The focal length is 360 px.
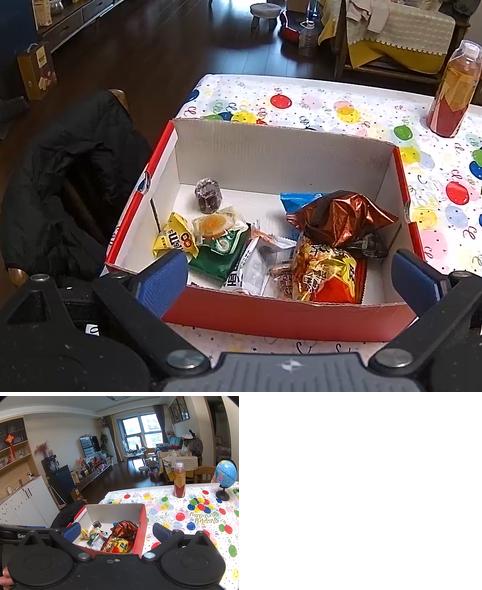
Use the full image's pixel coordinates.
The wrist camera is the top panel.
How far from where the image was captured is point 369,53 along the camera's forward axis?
197.5cm

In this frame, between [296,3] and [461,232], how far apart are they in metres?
2.865

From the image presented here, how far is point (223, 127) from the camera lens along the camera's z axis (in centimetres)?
42.0

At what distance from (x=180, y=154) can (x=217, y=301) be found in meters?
0.226

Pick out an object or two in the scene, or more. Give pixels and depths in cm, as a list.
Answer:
- brown foil bag (340,217): 34.8 cm
- red cardboard box (289,314): 29.0 cm
- balloon-print cloth (474,184): 49.8 cm
- black jacket (70,184): 59.7 cm
- yellow packet (170,237): 39.3 cm
- small dark cake (207,194): 44.2 cm

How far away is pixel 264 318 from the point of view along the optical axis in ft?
0.995

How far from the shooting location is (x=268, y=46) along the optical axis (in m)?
2.523

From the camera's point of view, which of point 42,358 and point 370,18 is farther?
point 370,18

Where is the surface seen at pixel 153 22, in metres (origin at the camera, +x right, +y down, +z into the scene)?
(-0.819, -1.510, 2.844)

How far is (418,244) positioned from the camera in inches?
11.80

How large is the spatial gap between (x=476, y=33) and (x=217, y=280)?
2.333 m

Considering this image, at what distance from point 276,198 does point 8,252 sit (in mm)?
365

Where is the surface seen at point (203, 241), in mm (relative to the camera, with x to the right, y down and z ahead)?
(-41, 50, 393)

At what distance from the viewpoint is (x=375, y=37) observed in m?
1.852

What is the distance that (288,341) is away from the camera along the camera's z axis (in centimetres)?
34.2

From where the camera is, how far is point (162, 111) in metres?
1.890

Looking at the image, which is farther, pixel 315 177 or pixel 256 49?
pixel 256 49

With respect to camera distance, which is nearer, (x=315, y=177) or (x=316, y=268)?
(x=316, y=268)
